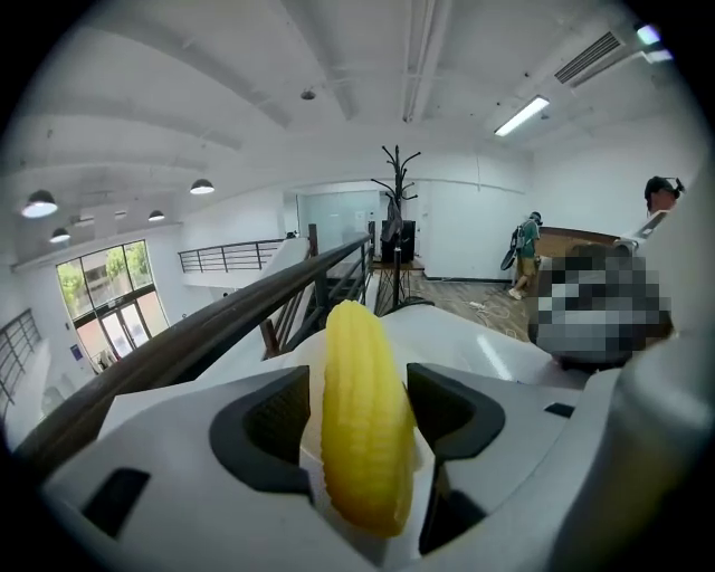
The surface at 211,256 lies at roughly four hundred thirty-four centimetres from the camera.
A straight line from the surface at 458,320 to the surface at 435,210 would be three hundred sixty-six centimetres long.
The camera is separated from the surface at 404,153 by two hundred eighty-eight centimetres.
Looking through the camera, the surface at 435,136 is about two hundred sixty-two centimetres away.
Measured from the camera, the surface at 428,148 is two hundred seventy-four centimetres away.
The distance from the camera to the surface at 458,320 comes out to twenty-two centimetres.
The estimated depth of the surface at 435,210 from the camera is three hundred nineteen centimetres.
